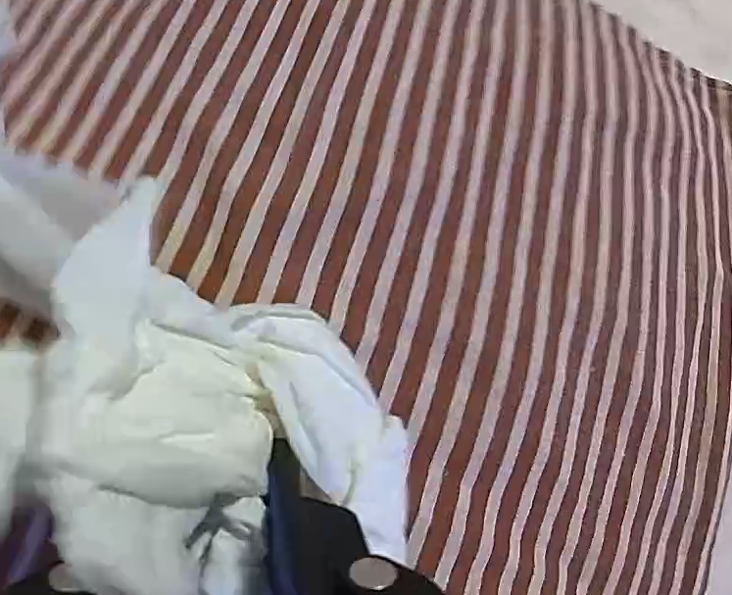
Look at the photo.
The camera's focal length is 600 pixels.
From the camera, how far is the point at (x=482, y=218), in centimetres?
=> Maybe 15cm.
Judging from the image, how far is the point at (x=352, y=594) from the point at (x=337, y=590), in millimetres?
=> ~3mm
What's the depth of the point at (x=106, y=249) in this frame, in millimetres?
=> Estimated at 100mm.
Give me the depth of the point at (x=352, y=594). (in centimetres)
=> It's about 8cm away.
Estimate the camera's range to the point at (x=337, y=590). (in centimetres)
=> I'd estimate 8cm.
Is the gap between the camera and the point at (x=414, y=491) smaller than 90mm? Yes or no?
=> No.
